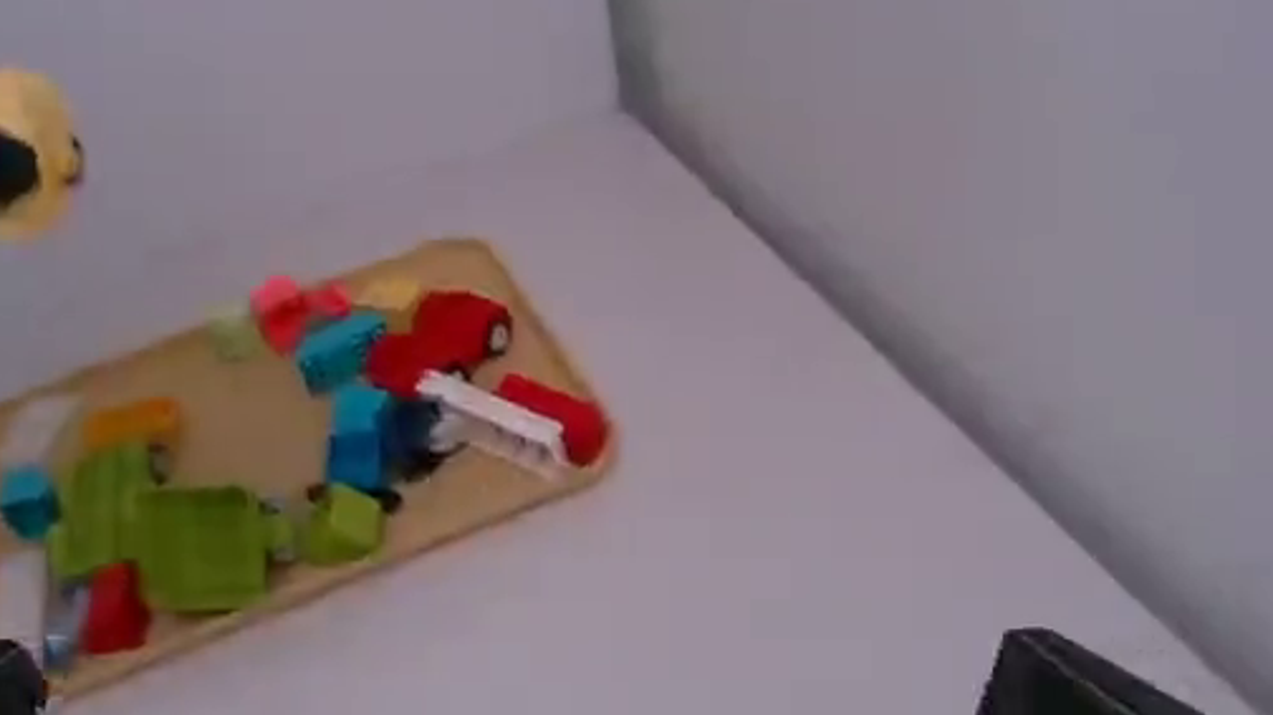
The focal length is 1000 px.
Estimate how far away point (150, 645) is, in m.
0.512
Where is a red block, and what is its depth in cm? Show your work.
Position in the image: (117, 612)
Edges: (116, 564), (116, 650)
Size in pixels = 650 − 564 = 86 px
Real size ≈ 4.4 cm
Depth = focal length × real size ÷ size in pixels = 1000 × 4.4 ÷ 86 = 51.2 cm
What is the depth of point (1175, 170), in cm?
38.6
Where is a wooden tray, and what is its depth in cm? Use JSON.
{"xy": [258, 430], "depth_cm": 63.1}
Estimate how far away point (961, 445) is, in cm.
53.4
